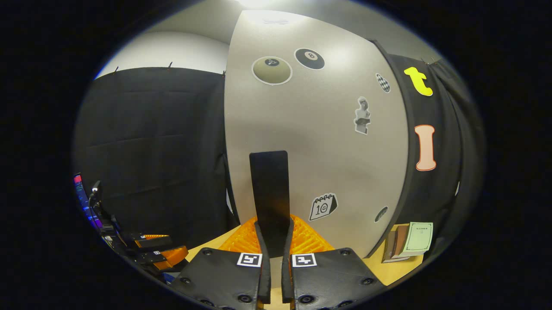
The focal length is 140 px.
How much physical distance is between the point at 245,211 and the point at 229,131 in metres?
0.095

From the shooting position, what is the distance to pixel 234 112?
12.6 centimetres

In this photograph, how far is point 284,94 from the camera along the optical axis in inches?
5.30

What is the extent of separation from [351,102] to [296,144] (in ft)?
0.354

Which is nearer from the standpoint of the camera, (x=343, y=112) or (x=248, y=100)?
(x=248, y=100)

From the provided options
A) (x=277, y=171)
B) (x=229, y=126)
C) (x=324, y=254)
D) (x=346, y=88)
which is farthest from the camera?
(x=346, y=88)

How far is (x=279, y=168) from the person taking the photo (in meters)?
0.105

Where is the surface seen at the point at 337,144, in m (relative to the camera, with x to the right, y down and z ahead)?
(0.075, -0.020, 0.156)

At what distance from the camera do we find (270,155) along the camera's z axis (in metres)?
0.102

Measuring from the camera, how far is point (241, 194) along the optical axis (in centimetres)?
13.2

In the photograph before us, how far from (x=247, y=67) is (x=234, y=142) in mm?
102

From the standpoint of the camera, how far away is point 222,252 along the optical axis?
61 mm

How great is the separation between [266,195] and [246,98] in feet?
0.355

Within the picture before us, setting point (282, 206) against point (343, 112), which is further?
point (343, 112)

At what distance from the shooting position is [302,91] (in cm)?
13.9

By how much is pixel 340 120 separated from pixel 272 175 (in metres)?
0.120

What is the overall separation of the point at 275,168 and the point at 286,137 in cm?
4.9

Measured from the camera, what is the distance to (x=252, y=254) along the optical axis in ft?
0.207

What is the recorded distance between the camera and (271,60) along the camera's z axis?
0.124m

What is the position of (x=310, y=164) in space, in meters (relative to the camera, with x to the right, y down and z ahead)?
(0.038, 0.008, 0.148)

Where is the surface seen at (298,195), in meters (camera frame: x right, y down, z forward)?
(0.025, 0.049, 0.150)

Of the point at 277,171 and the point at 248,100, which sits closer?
the point at 277,171

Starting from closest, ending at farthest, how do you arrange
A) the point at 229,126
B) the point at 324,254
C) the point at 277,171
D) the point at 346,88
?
the point at 324,254 → the point at 277,171 → the point at 229,126 → the point at 346,88
